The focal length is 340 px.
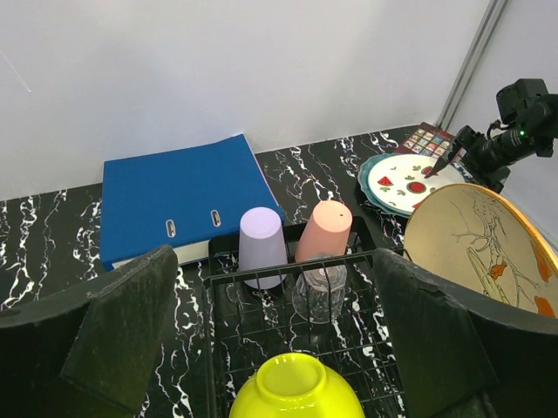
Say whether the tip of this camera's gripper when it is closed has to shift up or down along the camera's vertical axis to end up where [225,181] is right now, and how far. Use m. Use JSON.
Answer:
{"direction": "up", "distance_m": 0.081}

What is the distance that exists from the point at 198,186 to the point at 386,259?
1.899 feet

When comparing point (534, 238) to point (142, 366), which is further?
point (534, 238)

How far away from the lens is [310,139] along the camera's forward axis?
34.66 inches

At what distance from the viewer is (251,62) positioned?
676 millimetres

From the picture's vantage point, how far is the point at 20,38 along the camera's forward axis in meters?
0.527

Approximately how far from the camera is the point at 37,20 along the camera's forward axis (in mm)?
518

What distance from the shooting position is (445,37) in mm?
776

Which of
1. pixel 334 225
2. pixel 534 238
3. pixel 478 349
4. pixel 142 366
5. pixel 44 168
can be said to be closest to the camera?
pixel 478 349

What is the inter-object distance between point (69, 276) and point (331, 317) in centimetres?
47.0

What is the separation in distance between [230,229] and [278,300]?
0.486ft

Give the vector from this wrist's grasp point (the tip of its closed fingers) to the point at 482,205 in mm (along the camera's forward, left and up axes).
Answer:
(89, -145, 24)

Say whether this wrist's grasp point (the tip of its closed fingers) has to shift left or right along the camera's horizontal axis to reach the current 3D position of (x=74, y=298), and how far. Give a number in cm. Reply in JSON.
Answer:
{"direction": "left", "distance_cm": 5.0}

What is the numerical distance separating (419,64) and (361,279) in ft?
1.798

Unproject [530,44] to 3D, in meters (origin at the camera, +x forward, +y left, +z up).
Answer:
(0.710, -0.528, 0.353)

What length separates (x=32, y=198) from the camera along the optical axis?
733mm

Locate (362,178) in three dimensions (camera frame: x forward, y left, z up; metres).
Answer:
(0.765, -0.185, 0.077)

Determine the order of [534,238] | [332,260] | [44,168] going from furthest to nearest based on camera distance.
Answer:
[44,168], [332,260], [534,238]

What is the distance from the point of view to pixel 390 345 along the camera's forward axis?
54.2 cm

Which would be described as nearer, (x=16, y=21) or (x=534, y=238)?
(x=534, y=238)

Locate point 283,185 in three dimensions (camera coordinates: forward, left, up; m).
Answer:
(0.780, -0.008, 0.062)

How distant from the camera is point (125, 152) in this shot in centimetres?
73.4

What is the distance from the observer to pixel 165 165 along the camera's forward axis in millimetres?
722

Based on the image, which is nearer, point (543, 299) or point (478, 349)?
point (478, 349)

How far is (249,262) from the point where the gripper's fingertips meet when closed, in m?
0.387

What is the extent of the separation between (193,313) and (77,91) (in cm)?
44.9

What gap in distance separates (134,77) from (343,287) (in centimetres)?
52.6
